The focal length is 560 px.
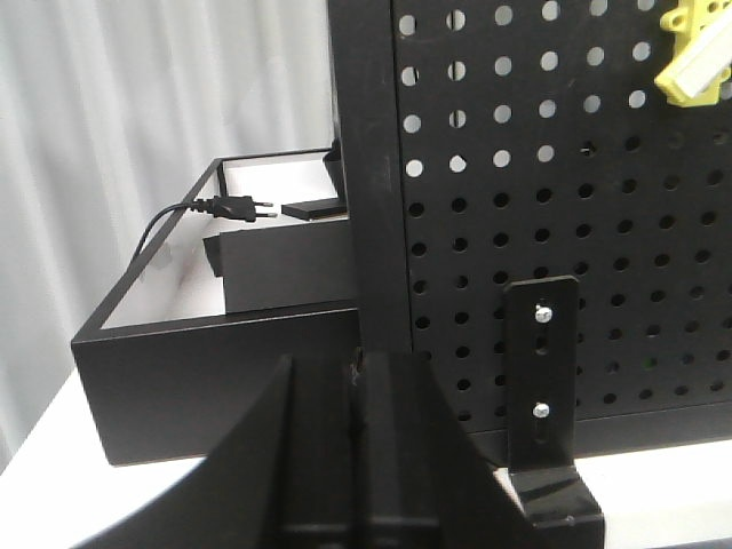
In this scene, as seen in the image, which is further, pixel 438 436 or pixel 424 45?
pixel 424 45

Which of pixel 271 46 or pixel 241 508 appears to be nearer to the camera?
pixel 241 508

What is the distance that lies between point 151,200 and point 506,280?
0.821 meters

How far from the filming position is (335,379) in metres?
0.097

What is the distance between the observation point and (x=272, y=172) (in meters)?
0.624

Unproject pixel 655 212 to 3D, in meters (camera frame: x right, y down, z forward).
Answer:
(0.114, -0.014, 0.212)

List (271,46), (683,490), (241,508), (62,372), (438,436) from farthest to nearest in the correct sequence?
(62,372)
(271,46)
(683,490)
(438,436)
(241,508)

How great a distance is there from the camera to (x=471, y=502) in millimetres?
70

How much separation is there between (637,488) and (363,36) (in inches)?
8.46

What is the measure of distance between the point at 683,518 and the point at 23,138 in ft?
3.055

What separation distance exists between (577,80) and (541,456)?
0.516 feet

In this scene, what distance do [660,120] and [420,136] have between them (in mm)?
86

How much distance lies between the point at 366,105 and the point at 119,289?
0.621 feet

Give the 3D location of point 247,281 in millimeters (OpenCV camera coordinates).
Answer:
(-49, 16, 264)

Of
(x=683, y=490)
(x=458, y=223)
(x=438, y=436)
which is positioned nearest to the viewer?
(x=438, y=436)

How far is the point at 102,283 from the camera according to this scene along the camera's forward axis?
0.988m

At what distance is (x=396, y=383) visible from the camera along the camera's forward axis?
9.6cm

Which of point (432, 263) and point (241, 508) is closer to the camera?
point (241, 508)

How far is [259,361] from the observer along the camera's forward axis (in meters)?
0.262

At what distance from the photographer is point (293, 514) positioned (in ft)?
0.220

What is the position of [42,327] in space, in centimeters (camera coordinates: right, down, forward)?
(-54.1, 13.8, 99.1)

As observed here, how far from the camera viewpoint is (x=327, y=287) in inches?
10.44

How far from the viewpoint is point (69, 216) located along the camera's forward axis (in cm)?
92.6
